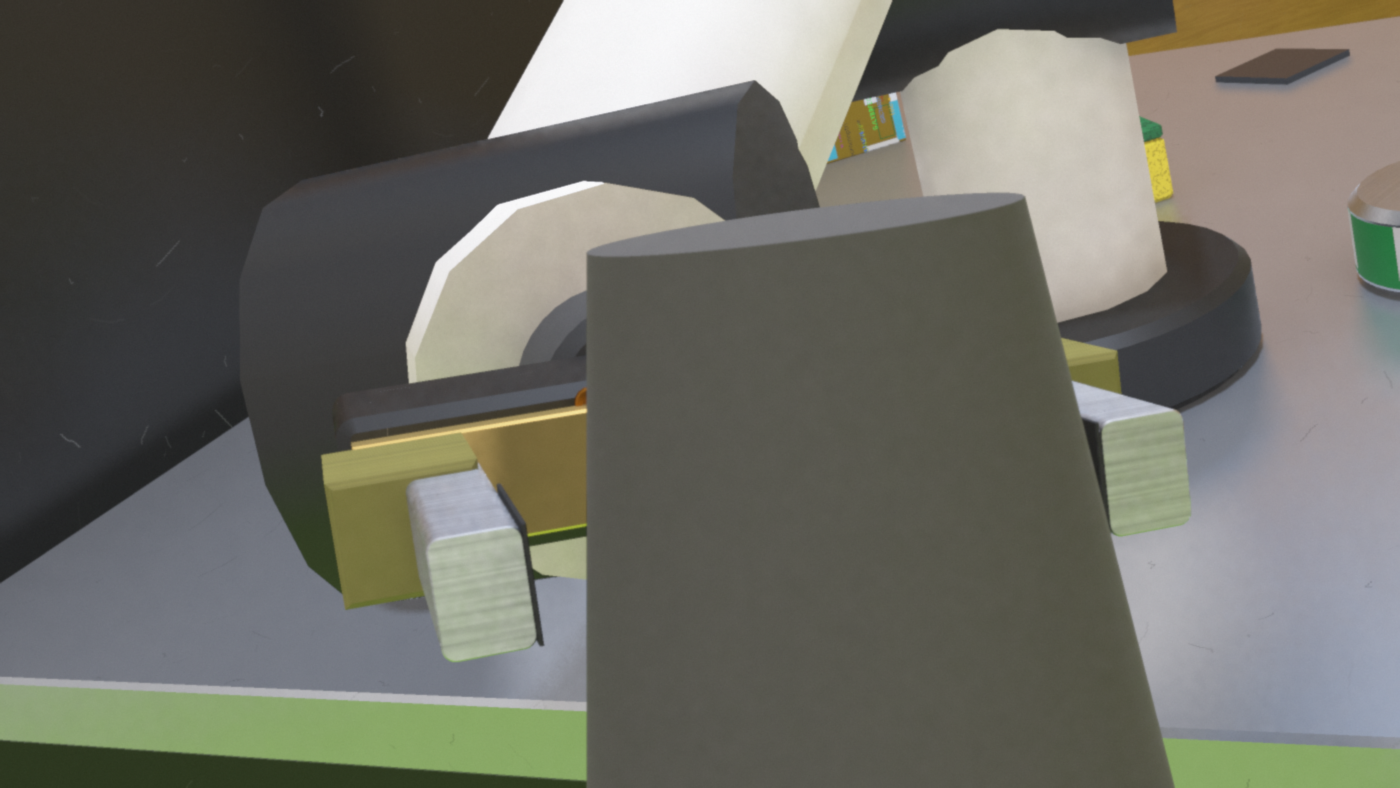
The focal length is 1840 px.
Distance between the tile at [1282, 66] and the spot at [1130, 150] please
42.4 centimetres.
Which is nearer in depth, the tile at [1282, 66] or the spot at [1130, 150]?
The spot at [1130, 150].
What's the distance from my viewpoint to the spot at [1180, 487]?
24.1 centimetres.
Which of the spot at [1103, 116] and the spot at [298, 432] is at the greater distance from the camera?
The spot at [1103, 116].
Need the camera-distance difference: the spot at [885, 143] minus the spot at [1049, 281].
45.3 centimetres.
How far is it from the spot at [1103, 116] over to the spot at [1049, 281]?
6.1 centimetres.
For this image, determine the depth of the spot at [799, 185].
45.6 centimetres.
Give an estimate of the distance between the spot at [799, 185] and the spot at [1180, 487].
22.8 centimetres.
